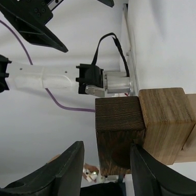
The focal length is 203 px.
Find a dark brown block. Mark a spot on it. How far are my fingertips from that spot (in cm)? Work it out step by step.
Where the fingertips would meet: at (105, 148), depth ≈ 14.9 cm
Dark brown block: at (118, 131), depth ≈ 11.9 cm
Ahead = object depth - fingertip depth = 11.9 - 14.9 = -3.0 cm
Right of the fingertips ≈ 0.8 cm
Down from the fingertips ≈ -1.4 cm
Total distance = sqrt(ahead^2 + right^2 + down^2) = sqrt((-3.0)^2 + 0.8^2 + (-1.4)^2) = 3.4 cm
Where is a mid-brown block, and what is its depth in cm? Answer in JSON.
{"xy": [167, 123], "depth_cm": 11.7}
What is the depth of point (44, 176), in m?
0.086
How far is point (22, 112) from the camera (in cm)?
133.7
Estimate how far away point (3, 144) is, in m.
1.699
